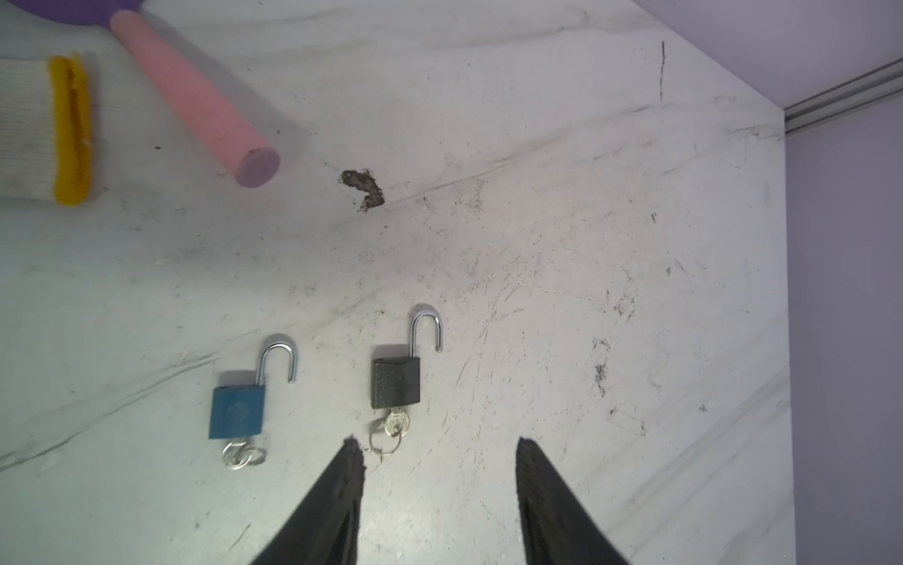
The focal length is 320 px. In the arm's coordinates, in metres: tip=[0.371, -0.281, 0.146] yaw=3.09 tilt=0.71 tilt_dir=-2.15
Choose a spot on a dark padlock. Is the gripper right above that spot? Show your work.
Dark padlock: pixel (396, 371)
Going straight down, the gripper lands at: (363, 387)
Error right in the image ≈ 0.019 m
Error up in the image ≈ 0.010 m
Image right, in the arm's axes = (cos(yaw), sin(yaw)) = (cos(3.09), sin(3.09)) = (-0.999, 0.052)
Image up, in the arm's axes = (-sin(yaw), cos(yaw)) = (-0.052, -0.999)
Move = error right * image right + error up * image up = 0.019 * (-0.999, 0.052) + 0.010 * (-0.052, -0.999) = (-0.020, -0.009) m
Goal = tip + move = (0.371, -0.281) + (-0.020, -0.009) = (0.351, -0.290) m
Length of the move = sqrt((-0.020)^2 + (-0.009)^2) = 0.022 m
Lined up (within 0.02 m)? 0.022 >= 0.02, so no
